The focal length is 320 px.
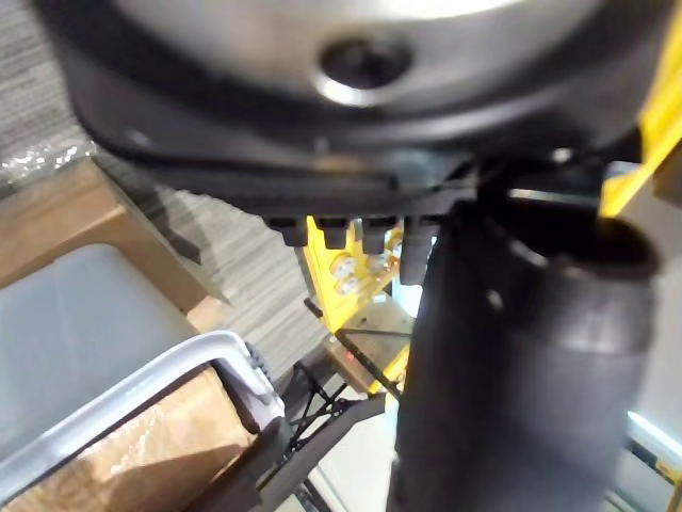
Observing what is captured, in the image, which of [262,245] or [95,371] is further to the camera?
[262,245]

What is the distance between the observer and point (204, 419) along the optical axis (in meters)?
0.379

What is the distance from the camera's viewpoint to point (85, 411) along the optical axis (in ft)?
1.005

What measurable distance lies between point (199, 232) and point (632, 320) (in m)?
0.960

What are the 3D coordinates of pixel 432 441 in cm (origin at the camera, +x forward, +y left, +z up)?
(5.7, -1.4, -3.0)

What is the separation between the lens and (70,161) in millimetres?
526

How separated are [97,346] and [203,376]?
11.8 cm

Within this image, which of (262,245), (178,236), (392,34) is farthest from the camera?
(262,245)

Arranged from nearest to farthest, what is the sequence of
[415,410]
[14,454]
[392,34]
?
[392,34] < [415,410] < [14,454]

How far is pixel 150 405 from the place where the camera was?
1.082 ft

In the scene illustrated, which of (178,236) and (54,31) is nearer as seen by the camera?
(54,31)

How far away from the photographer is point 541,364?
41 mm

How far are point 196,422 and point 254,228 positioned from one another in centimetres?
74.3

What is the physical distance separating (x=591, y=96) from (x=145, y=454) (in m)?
0.461

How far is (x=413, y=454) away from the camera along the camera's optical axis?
63mm

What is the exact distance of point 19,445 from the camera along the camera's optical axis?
29.3 centimetres

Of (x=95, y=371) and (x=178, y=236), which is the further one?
(x=178, y=236)

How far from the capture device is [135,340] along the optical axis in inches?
13.88

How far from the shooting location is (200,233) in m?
0.879

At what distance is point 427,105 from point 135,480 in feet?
1.567

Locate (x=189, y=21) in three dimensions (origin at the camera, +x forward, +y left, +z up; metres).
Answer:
(0.037, 0.019, 0.029)

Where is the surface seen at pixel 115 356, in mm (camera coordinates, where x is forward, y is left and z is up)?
(341, 257, -89)
